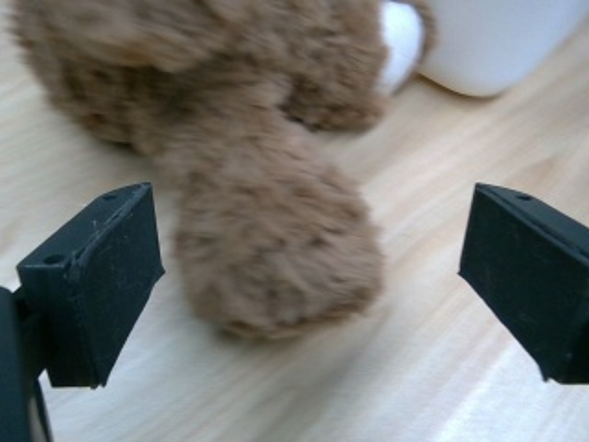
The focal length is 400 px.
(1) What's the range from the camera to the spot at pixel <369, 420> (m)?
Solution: Roughly 0.143 m.
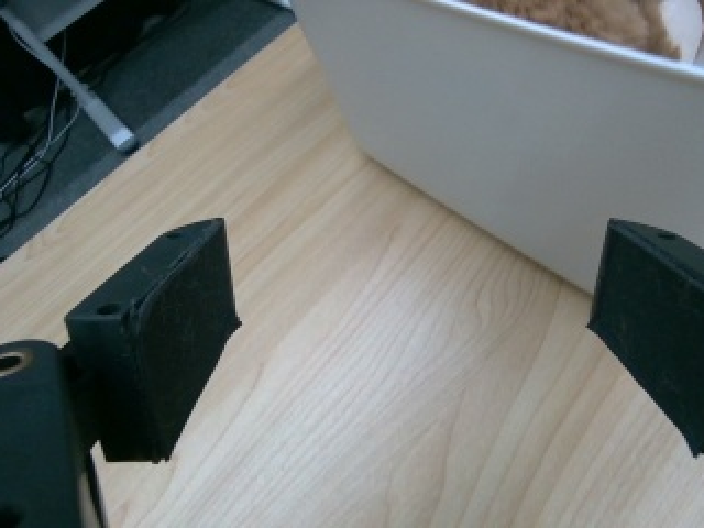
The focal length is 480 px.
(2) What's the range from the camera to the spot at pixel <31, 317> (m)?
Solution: Roughly 0.347 m.
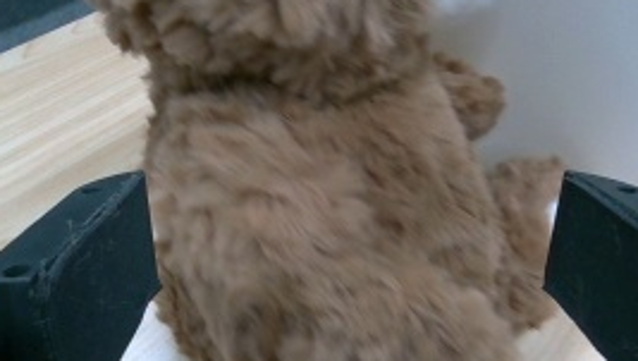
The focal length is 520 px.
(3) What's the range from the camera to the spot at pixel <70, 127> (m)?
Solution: Roughly 0.340 m.
